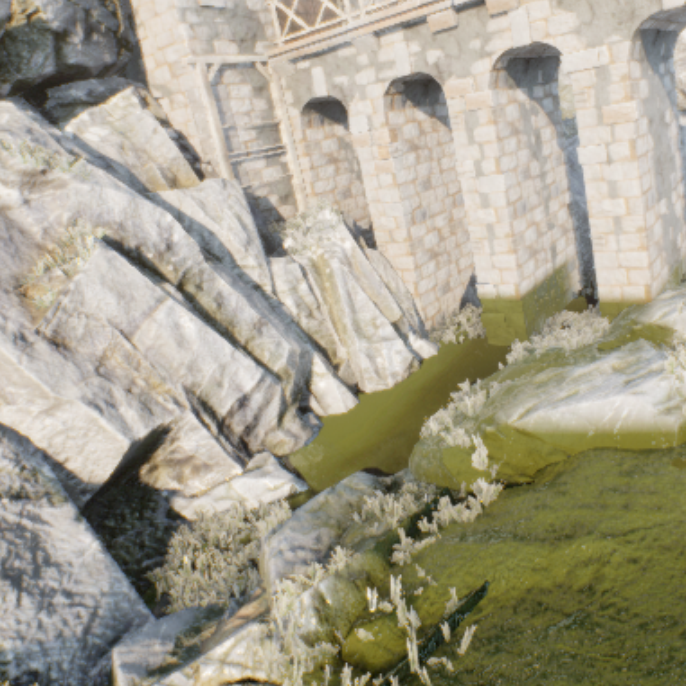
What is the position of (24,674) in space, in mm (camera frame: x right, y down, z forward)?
(-3636, 3776, 8199)

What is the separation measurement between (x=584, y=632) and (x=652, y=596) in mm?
777

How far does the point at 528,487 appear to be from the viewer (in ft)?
25.8

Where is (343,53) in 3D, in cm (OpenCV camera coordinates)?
(-1, -732, 1373)

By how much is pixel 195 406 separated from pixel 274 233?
19.6 ft

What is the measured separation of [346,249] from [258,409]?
16.5 ft

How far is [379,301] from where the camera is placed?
14619 millimetres

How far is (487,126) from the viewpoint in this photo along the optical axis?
12.0 meters

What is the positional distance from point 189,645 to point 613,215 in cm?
1001

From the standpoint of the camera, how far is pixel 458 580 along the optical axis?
6.89 meters

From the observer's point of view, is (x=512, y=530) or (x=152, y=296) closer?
(x=512, y=530)

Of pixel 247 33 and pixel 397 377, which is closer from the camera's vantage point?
pixel 397 377

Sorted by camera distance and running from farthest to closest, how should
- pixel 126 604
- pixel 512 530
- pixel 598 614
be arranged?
1. pixel 126 604
2. pixel 512 530
3. pixel 598 614

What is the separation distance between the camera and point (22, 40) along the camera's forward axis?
484 inches

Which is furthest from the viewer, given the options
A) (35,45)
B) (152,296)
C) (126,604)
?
(35,45)

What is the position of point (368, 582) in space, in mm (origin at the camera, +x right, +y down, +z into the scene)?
(366, 2722, 7308)

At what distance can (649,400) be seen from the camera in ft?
24.7

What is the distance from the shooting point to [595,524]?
653 cm

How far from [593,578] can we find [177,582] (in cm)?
613

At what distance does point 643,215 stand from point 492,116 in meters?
3.88

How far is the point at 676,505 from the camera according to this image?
6.35 meters

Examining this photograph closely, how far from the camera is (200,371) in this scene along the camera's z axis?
11.3 m
